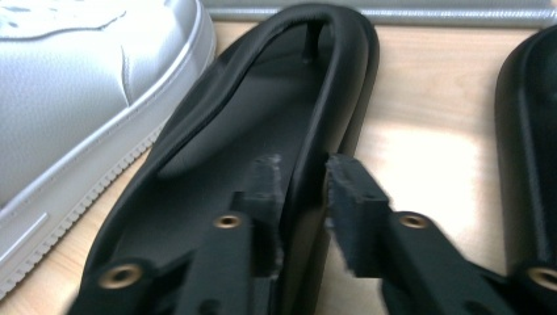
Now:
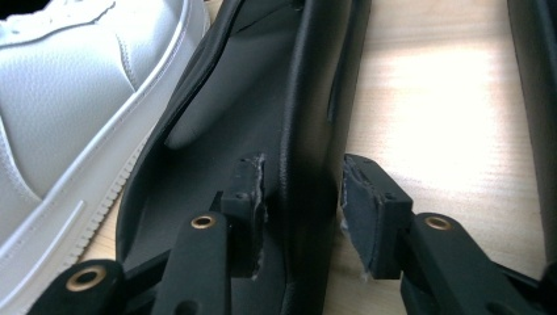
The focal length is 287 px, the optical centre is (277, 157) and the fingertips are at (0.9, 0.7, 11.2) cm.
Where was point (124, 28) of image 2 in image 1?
[130, 40]
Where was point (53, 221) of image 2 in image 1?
[8, 232]
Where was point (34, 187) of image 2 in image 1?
out of view
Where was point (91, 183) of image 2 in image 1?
[60, 195]
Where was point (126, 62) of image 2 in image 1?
[126, 75]
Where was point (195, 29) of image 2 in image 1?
[200, 54]
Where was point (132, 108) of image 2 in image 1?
[121, 122]
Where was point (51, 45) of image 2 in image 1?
[50, 45]
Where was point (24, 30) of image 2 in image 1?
[23, 24]
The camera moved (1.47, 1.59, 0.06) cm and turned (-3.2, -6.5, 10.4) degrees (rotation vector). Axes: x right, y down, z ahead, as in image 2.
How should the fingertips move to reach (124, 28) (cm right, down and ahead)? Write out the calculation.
In image 1: (130, 40)
Lens distortion: small
With the camera's turn undone = (130, 40) rotated by (3.2, 6.5, -10.4) degrees = (147, 53)
Shift in y = 53 - 28 = 25 px
Pixels from centre = 53 - 157 = -104 px
Depth = (focal length * move down - pixels from centre * move ahead) / shift = (287 * 1.59 - (-104) * 0.06) / 25 = (456.33 - (-6.24)) / 25 = 462.57 / 25 = 18.5 cm
Right of the camera ≈ -10.0 cm
Down from the camera ≈ -8.4 cm
Offset = (right, down, depth) - fingertips = (-10.0, -8.4, 18.5) - (0.9, 0.7, 11.2) = (-10.9, -9.1, 7.3) cm
Between the fingers? no
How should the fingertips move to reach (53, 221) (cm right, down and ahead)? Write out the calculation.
In image 1: (8, 232)
Lens distortion: small
With the camera's turn undone = (8, 232) rotated by (3.2, 6.5, -10.4) degrees = (81, 249)
Shift in x = 81 - 53 = 28 px
Pixels from centre = 81 - 277 = -196 px
Depth = (focal length * move right - pixels from centre * move ahead) / shift = (287 * 1.47 - (-196) * 0.06) / 28 = (421.89 - (-11.76)) / 28 = 433.65 / 28 = 15.5 cm
Right of the camera ≈ -12.3 cm
Down from the camera ≈ 3.5 cm
Offset = (right, down, depth) - fingertips = (-12.3, 3.5, 15.5) - (0.9, 0.7, 11.2) = (-13.2, 2.8, 4.3) cm
Between the fingers? no
